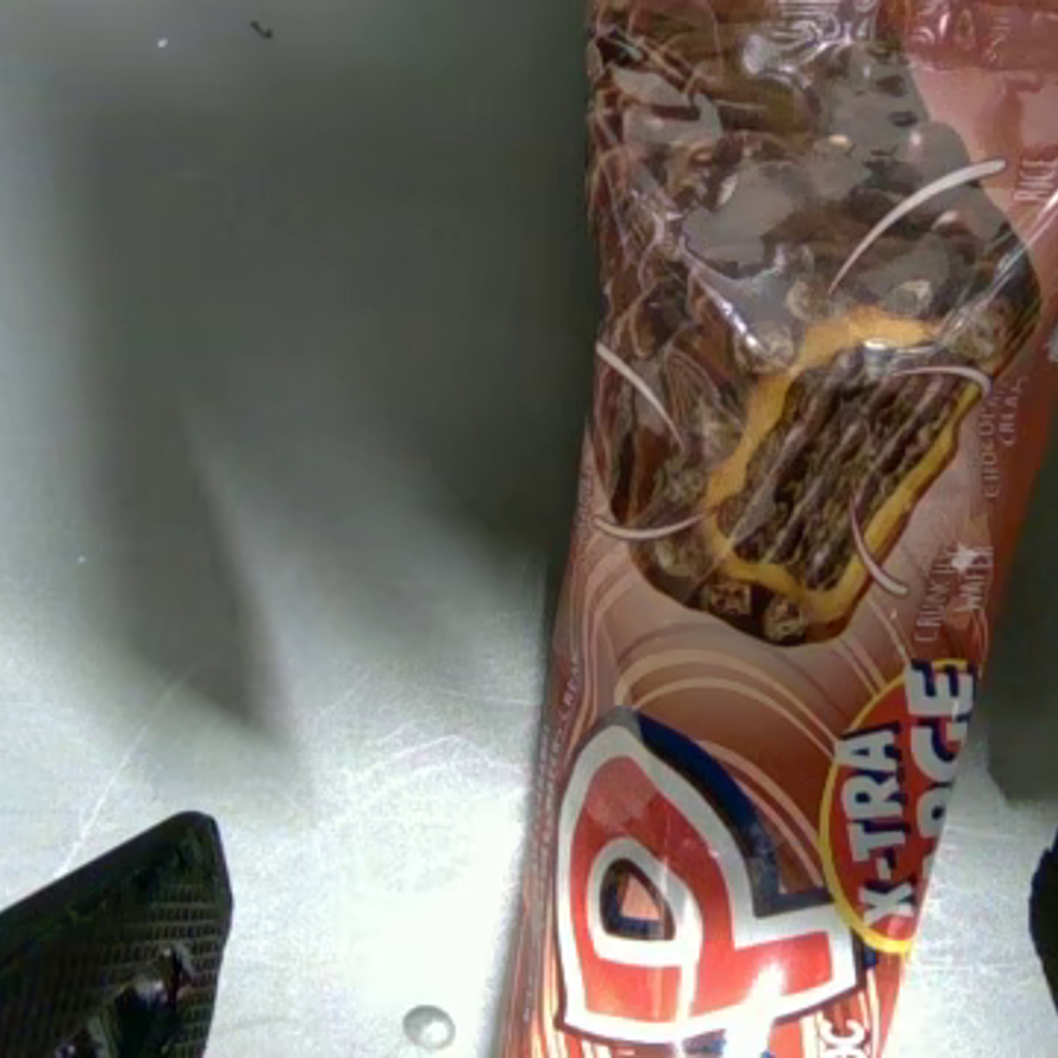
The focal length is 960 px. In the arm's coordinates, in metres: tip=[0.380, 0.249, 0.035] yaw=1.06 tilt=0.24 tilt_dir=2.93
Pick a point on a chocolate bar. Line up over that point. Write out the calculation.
Chocolate bar: pixel (794, 504)
Spot straight below the gripper: (617, 867)
Error right in the picture ~ 0.015 m
Error up in the picture ~ 0.038 m
Picture right, in the arm's axes = (cos(yaw), sin(yaw)) = (cos(1.06), sin(1.06)) = (0.489, 0.872)
Picture up, in the arm's axes = (-sin(yaw), cos(yaw)) = (-0.872, 0.489)
Move = error right * picture right + error up * picture up = 0.015 * (0.489, 0.872) + 0.038 * (-0.872, 0.489) = (-0.026, 0.032) m
New position = tip + move = (0.380, 0.249) + (-0.026, 0.032) = (0.354, 0.281) m
Distance to move = sqrt((-0.026)**2 + 0.032**2) = 0.041 m
Already lined up (within 0.02 m)? 0.041 >= 0.02, so no
